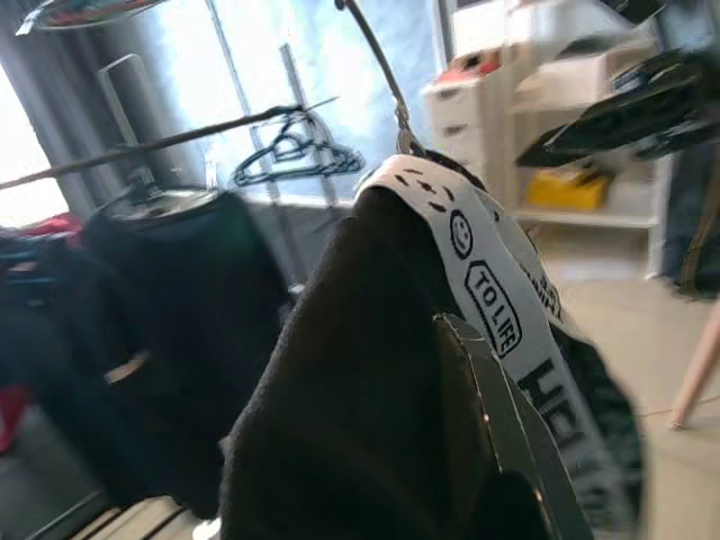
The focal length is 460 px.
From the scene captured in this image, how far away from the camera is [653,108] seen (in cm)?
24.7

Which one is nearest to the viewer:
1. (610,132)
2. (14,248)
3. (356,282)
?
(356,282)

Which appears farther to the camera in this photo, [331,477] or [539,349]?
[539,349]

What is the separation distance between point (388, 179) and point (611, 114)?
0.700 feet

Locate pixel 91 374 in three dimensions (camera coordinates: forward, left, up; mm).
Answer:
(772, 463, -184)

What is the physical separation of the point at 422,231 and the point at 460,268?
0.014 metres

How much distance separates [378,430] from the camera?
92 mm

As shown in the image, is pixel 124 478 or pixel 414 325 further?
pixel 124 478

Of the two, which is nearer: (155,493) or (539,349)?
(539,349)

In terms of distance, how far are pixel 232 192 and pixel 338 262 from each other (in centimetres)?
78.3

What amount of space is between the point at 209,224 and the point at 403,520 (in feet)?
2.594

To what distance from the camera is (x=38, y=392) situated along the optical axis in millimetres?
790

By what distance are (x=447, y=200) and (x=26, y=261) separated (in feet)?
2.814

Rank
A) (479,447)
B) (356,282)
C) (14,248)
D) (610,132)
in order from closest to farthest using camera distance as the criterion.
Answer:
(479,447) < (356,282) < (610,132) < (14,248)

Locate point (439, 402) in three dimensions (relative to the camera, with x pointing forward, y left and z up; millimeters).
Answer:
(100, -17, -30)

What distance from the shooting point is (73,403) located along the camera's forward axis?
31.10 inches

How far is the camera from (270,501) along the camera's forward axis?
78mm

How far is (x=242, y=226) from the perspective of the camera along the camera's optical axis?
837 millimetres

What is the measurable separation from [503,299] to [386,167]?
0.157ft

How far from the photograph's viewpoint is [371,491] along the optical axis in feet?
0.276

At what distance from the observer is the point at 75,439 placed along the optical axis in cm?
80.9

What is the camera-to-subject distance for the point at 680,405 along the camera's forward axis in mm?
1028

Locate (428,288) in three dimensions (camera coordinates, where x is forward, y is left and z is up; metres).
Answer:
(0.112, -0.016, -0.005)
